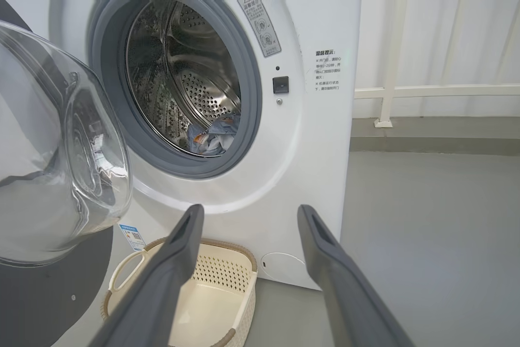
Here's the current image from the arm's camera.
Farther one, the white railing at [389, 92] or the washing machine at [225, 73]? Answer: The white railing sits farther back.
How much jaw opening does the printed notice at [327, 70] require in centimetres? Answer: I'd say 2.9 centimetres.
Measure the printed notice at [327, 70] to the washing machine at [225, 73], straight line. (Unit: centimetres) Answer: Estimated: 42.9 centimetres.
